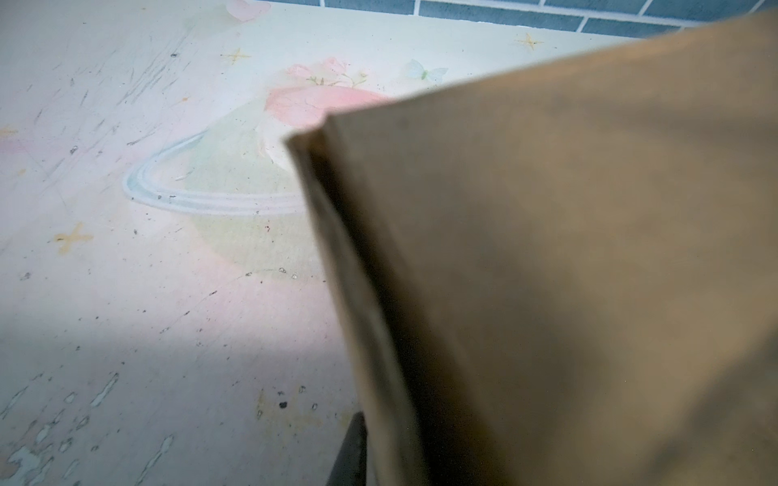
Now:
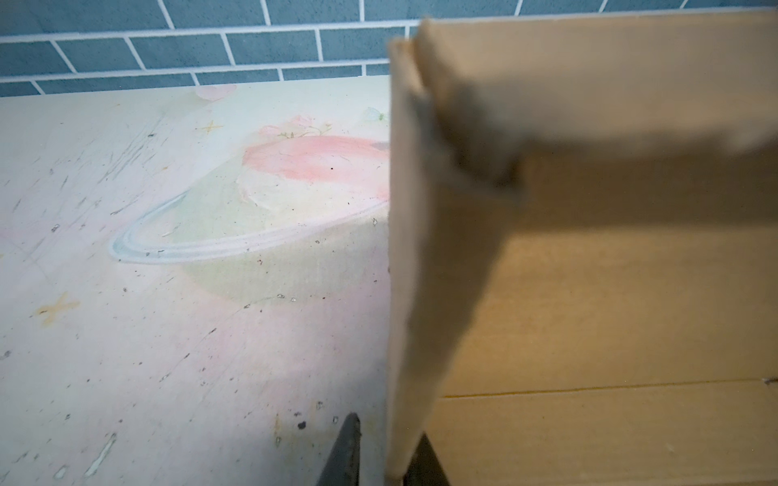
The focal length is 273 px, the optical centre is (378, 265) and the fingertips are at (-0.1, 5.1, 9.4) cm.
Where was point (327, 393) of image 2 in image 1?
[311, 380]
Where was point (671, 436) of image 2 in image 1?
out of view
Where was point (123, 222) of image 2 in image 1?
[138, 156]
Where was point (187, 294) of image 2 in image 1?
[193, 249]
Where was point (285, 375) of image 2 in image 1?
[274, 352]
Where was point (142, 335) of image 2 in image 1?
[147, 282]
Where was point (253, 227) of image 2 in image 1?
[265, 187]
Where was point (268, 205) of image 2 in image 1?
[284, 164]
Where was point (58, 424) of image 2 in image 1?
[70, 353]
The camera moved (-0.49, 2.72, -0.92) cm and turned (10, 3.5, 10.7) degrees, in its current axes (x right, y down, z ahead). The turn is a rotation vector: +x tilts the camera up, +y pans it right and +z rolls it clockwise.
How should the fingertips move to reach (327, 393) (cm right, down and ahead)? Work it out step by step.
Match in image 1: (311, 380)
Lens distortion: small
Corrected for the turn = (311, 380) rotated by (-10, -3.5, -10.7) degrees = (315, 457)
Shift in y = 457 - 393 = 64 px
Pixels from centre = 457 - 265 = 192 px
Depth = (focal length * move down - pixels from centre * move ahead) / shift = (273 * 2.72 - 192 * (-0.92)) / 64 = (742.56 - (-176.64)) / 64 = 919.2 / 64 = 14.4 cm
Right of the camera ≈ -2.7 cm
Down from the camera ≈ 6.3 cm
Offset = (right, down, depth) - fingertips = (-2.7, 6.3, 14.4) - (-0.1, 5.1, 9.4) = (-2.6, 1.2, 5.0) cm
If I closed now, would that point be between the fingertips? no
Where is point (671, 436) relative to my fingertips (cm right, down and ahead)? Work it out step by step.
Match in image 1: out of view, so can't triangulate
Depth ≈ 12.7 cm
Right of the camera ≈ 13.7 cm
Down from the camera ≈ 7.4 cm
Offset = (right, down, depth) - fingertips = (13.7, 7.4, 12.7) - (-0.1, 5.1, 9.4) = (13.8, 2.3, 3.3) cm
If I closed now, would that point be between the fingertips? no
